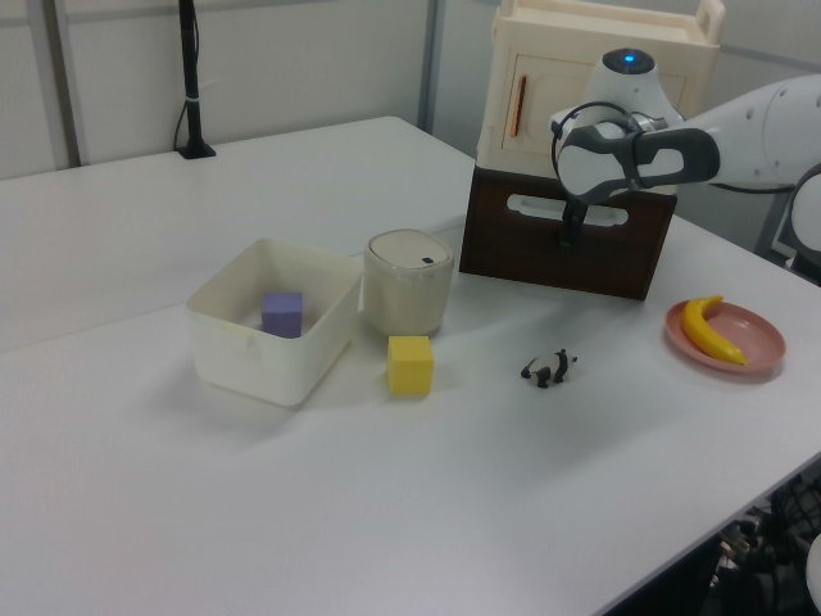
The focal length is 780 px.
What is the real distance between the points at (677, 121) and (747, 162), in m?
0.213
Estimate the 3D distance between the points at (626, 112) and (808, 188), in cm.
40.0
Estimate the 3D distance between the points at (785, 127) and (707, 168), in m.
0.095
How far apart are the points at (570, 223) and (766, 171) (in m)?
0.418
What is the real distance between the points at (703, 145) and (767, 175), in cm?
7.2
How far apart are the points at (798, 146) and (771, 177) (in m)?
0.063
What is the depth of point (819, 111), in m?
0.738
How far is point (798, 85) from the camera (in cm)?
77.7
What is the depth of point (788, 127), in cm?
76.6
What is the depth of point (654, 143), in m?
0.890
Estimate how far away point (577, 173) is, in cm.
100.3
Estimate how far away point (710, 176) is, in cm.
85.5
